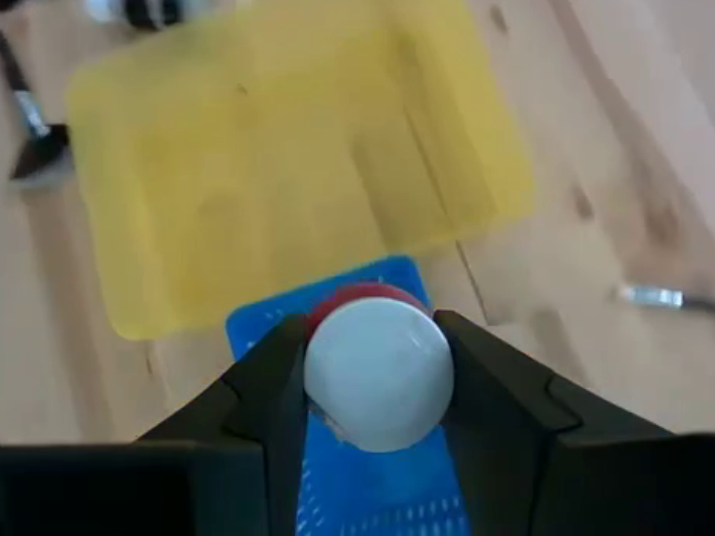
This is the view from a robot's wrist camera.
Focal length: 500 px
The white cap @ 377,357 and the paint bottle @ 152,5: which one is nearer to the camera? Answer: The white cap sits closer.
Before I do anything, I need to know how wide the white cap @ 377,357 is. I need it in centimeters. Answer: Best guess: 2.6 centimeters.
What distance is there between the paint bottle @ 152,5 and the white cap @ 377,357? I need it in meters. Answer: approx 0.373 meters
